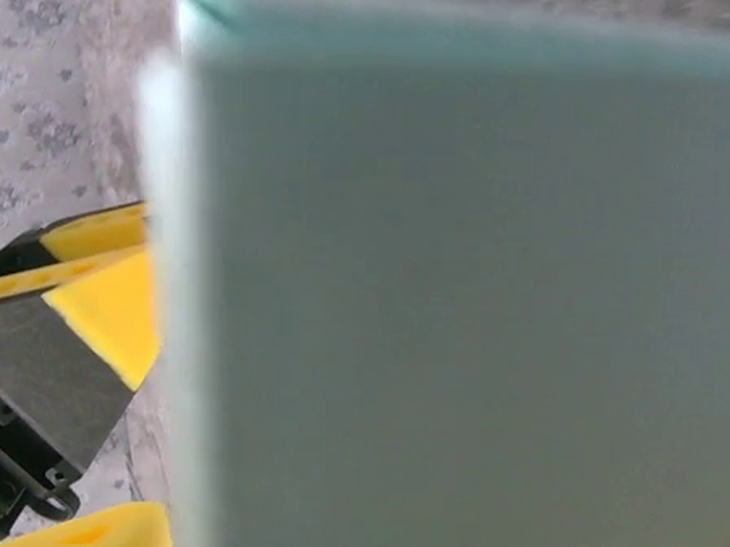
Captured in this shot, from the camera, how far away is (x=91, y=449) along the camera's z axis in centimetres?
17.8

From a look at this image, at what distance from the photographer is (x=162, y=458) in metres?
0.522

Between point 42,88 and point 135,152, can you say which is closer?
point 135,152

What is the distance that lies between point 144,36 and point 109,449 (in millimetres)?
536

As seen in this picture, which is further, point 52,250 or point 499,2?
point 52,250

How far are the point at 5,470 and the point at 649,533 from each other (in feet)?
0.620

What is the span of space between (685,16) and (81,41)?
58.6 cm

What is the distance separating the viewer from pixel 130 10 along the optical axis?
38.1 cm

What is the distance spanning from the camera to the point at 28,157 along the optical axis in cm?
61.8

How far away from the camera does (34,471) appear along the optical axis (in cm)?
18.6

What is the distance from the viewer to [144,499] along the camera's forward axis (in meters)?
0.649

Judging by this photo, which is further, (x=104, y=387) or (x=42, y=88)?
(x=42, y=88)

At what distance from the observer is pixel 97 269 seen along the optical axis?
0.170 meters

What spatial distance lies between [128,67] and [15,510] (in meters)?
0.305

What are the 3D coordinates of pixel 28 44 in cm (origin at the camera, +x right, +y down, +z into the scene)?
(-32.4, -22.0, 60.1)

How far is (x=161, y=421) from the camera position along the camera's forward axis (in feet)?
1.630

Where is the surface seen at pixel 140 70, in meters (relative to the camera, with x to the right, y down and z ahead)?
(-0.137, -0.124, 0.383)

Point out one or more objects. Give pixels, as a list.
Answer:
- blurred box (481,318)
